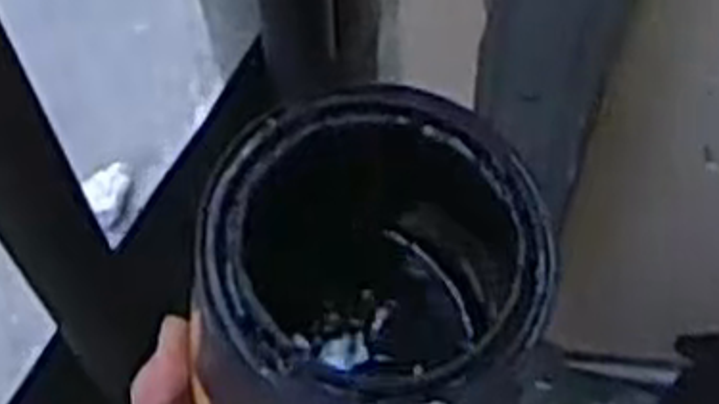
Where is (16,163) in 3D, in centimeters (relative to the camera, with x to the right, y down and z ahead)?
(-13.0, -1.5, 54.8)

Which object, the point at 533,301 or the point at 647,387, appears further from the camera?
the point at 647,387

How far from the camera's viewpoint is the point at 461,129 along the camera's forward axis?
455mm

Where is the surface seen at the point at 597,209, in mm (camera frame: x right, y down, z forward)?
(228, 7, 1400)

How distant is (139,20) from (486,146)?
1.450m

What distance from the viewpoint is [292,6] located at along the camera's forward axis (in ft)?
2.450

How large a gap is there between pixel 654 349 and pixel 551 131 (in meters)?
0.528

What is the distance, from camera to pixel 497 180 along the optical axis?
457 mm

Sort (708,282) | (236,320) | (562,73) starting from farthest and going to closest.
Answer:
1. (708,282)
2. (562,73)
3. (236,320)

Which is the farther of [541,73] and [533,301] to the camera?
[541,73]

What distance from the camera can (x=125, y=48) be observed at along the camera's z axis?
185.4 centimetres

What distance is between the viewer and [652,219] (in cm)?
136.3

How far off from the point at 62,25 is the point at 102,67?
75 millimetres

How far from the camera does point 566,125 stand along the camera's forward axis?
92.0 cm

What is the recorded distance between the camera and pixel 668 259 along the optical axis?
4.446 ft

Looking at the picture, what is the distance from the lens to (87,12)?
184.2 cm

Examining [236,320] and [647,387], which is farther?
[647,387]

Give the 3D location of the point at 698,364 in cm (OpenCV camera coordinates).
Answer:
(31.8, 15.2, 137.6)

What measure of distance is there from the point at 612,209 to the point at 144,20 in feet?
2.417

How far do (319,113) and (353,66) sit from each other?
1.561 feet

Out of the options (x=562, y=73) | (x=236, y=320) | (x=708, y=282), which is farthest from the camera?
(x=708, y=282)

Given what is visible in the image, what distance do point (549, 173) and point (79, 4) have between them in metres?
1.034

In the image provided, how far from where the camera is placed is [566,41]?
0.843 metres
